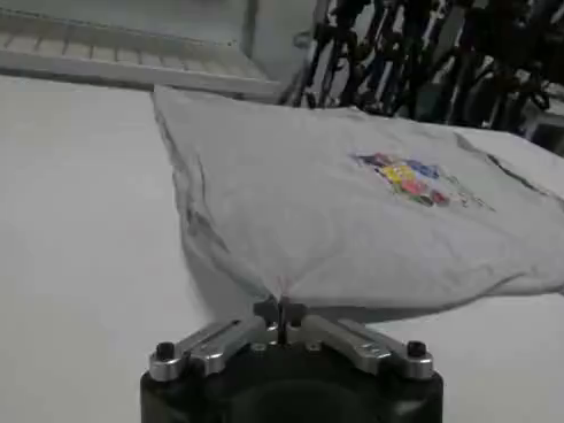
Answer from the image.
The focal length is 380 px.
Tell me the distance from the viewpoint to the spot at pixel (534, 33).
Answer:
Close to 146.4 cm.
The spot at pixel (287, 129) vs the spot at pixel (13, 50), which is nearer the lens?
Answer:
The spot at pixel (287, 129) is closer.
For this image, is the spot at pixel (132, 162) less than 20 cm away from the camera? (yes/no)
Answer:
no
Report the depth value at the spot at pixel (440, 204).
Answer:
Its depth is about 49.0 cm.
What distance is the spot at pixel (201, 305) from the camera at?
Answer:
The camera is 26.1 cm from the spot at pixel (201, 305).
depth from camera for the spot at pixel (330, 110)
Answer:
72.8 cm.
